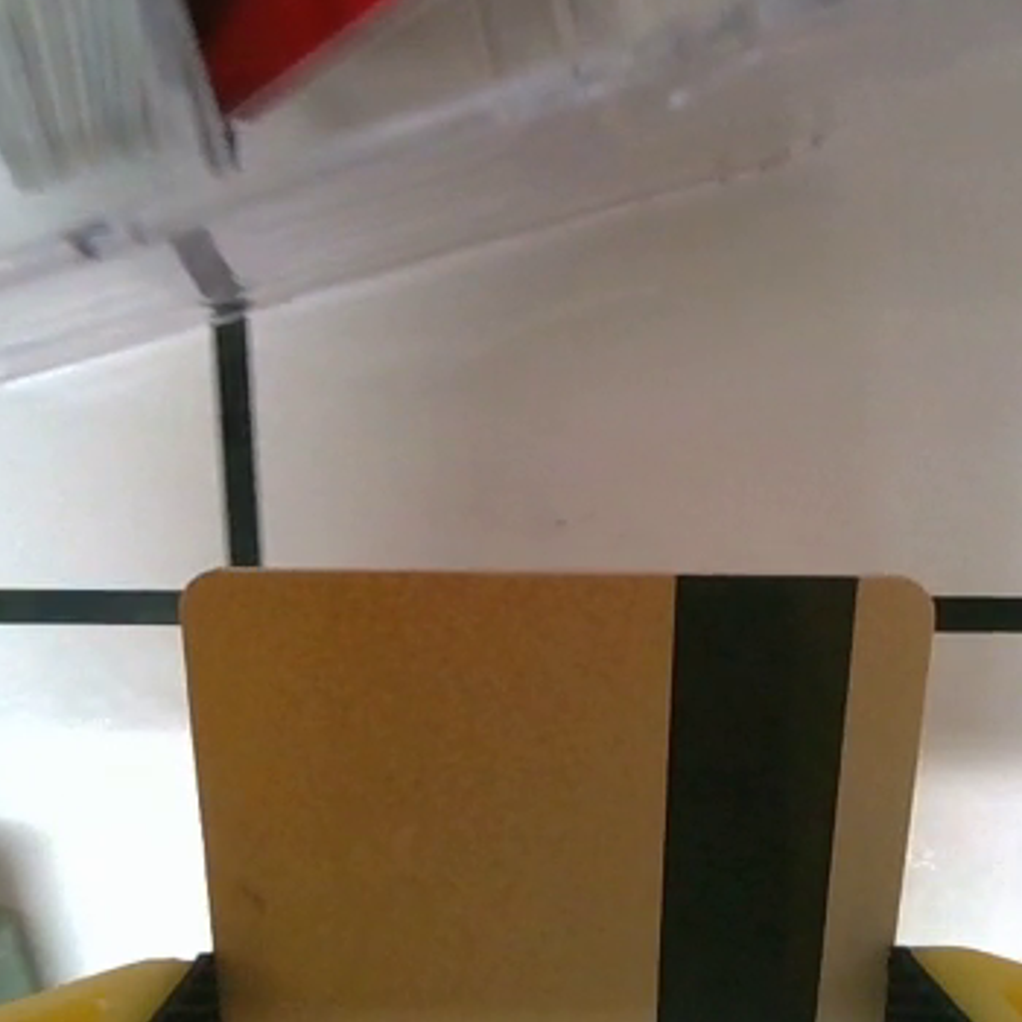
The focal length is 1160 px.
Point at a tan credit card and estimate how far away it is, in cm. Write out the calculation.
Location: (562, 839)
Opposite edges: (214, 925), (894, 925)
Apparent size = 894 − 214 = 680 px
True size ≈ 5.0 cm
Distance from the camera = focal length × true size / apparent size = 1160 × 5.0 / 680 = 8.5 cm
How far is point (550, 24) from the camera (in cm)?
11.1
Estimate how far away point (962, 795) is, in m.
0.128
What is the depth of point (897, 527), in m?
0.121
